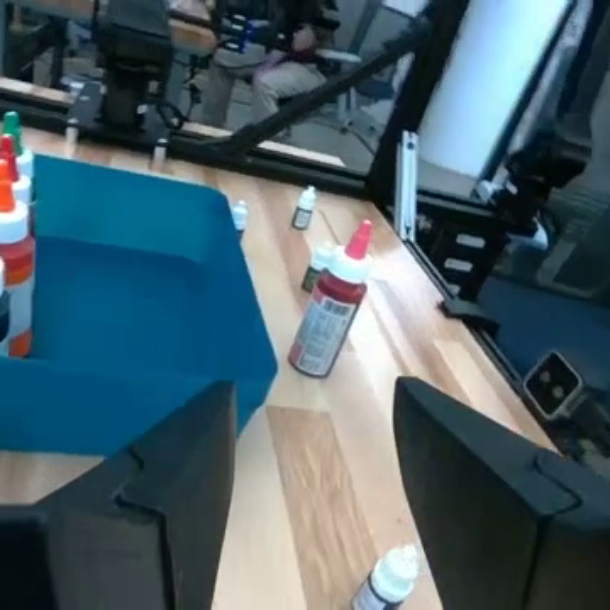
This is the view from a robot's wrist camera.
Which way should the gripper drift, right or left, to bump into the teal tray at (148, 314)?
left
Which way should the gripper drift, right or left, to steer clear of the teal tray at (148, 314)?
right
